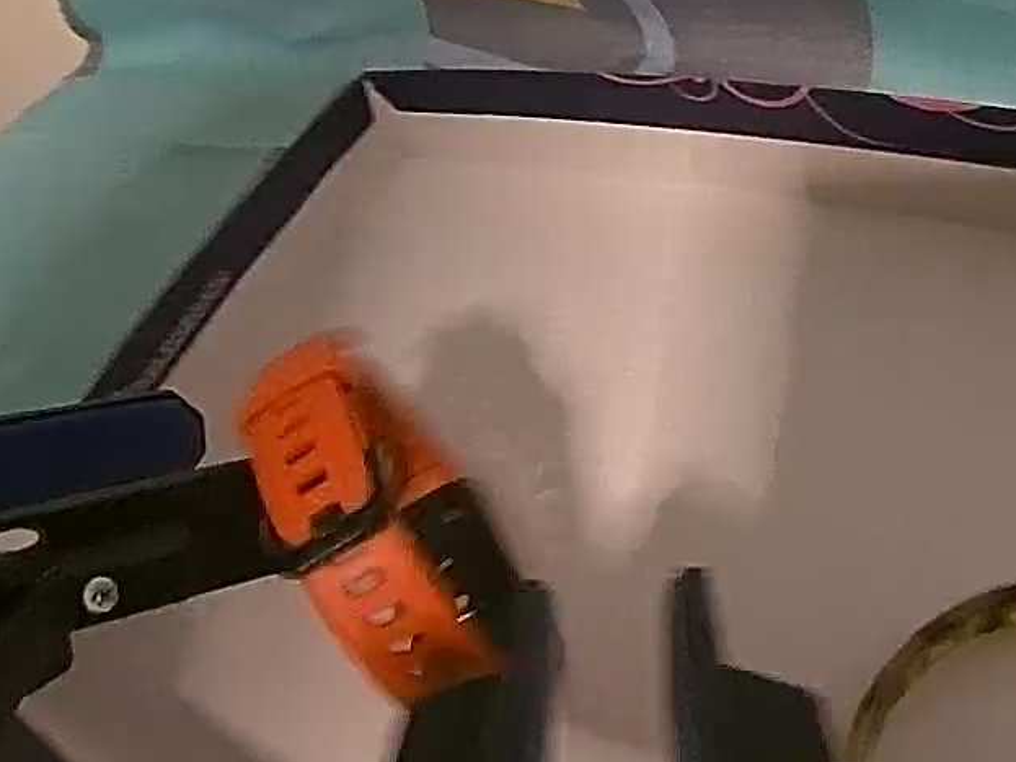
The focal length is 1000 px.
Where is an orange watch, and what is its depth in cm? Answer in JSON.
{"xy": [401, 563], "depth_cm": 12.4}
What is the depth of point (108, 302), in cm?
29.2
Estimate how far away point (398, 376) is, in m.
0.226
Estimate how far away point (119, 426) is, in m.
0.173
